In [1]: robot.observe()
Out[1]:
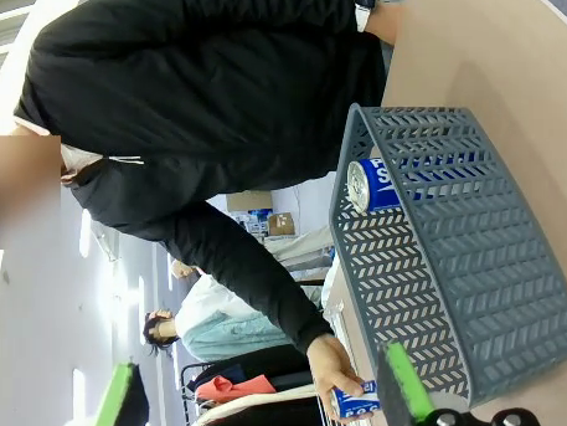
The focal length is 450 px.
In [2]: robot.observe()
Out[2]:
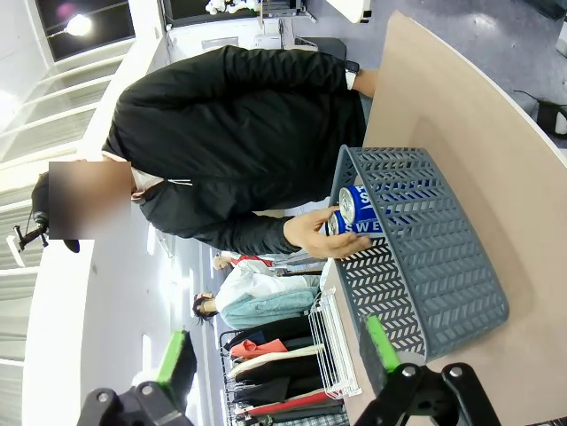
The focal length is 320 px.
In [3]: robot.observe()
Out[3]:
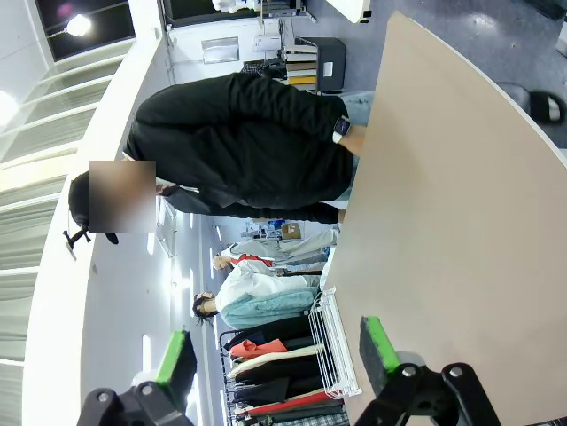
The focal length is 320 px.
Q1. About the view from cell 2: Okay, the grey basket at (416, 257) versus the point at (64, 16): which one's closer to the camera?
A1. Weighing the grey basket at (416, 257) against the point at (64, 16) for camera distance, the nearer is the grey basket at (416, 257).

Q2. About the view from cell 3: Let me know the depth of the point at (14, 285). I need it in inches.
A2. The point at (14, 285) is at a depth of 79.4 inches.

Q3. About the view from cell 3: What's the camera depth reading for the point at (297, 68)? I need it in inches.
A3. The camera is separated from the point at (297, 68) by 103.9 inches.

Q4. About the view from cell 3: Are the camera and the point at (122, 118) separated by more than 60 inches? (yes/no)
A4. yes

